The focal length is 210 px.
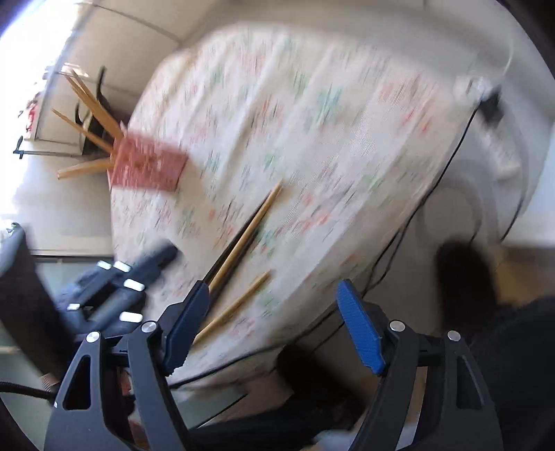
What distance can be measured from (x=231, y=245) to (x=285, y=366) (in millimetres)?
374

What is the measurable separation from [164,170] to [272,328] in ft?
0.801

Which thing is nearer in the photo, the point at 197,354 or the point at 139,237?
the point at 197,354

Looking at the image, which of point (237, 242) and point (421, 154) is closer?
point (421, 154)

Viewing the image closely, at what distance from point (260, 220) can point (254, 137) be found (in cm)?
9.0

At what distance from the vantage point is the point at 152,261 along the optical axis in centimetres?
14.8

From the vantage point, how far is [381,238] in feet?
0.488

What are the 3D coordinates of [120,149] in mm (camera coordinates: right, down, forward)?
(-187, -98, 197)

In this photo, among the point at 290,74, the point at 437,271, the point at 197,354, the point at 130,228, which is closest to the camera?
the point at 290,74

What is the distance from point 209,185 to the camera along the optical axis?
24.9cm

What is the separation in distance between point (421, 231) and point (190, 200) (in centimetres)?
39.8

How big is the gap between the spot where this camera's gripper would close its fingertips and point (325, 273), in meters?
0.056

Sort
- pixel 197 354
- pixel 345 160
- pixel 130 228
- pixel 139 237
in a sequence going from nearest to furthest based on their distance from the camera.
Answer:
1. pixel 345 160
2. pixel 197 354
3. pixel 139 237
4. pixel 130 228

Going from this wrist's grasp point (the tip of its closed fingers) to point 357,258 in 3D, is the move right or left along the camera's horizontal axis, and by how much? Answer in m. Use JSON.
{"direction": "right", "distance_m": 0.065}

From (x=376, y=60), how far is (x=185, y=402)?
623mm

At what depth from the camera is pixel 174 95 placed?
0.330 m

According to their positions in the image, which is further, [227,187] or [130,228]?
[130,228]

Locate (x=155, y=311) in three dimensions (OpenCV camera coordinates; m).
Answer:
(-0.218, 0.151, 0.331)

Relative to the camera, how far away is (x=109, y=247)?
1.706 feet

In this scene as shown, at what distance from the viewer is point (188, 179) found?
0.904ft

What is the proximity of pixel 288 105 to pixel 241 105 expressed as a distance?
0.068 meters

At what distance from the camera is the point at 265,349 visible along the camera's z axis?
20.3 centimetres

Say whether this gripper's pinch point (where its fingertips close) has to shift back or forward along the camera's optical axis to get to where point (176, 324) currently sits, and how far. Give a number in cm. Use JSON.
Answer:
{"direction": "back", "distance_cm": 5.6}

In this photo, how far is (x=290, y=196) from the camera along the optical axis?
0.613ft

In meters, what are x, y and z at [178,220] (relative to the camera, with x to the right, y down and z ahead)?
(-0.136, -0.013, 0.285)

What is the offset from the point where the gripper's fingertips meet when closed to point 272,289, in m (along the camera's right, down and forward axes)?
(-0.002, 0.019, 0.063)

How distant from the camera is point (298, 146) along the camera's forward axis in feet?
0.604
